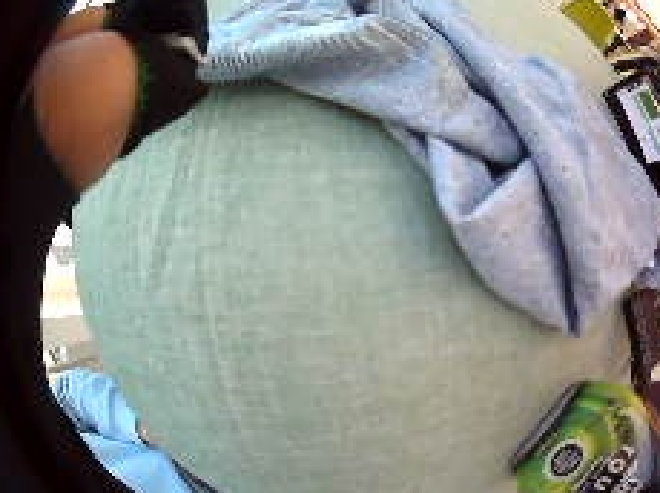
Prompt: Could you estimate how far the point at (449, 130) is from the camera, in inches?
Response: 3.5 inches.

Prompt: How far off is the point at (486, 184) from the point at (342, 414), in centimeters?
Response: 13.2 centimeters.

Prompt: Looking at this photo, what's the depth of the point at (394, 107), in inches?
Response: 3.7 inches.

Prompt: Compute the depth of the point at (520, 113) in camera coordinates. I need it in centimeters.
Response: 7.9 centimeters.

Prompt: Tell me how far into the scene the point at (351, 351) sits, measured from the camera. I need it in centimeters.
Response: 10.2 centimeters.

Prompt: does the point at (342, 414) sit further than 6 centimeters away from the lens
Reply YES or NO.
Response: YES.

